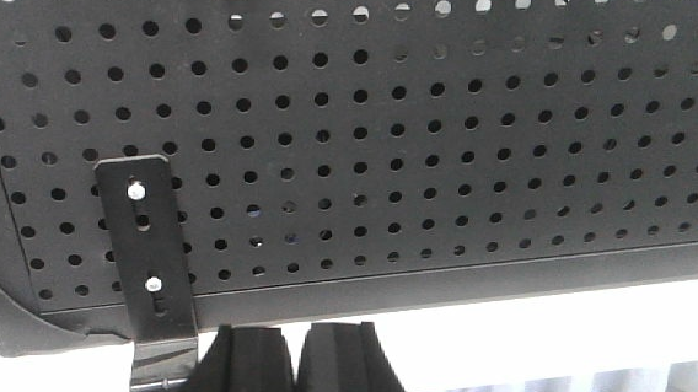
What's the minimum gripper opening that fits around the black mounting bracket @ x=146, y=251?
about 0.031 m
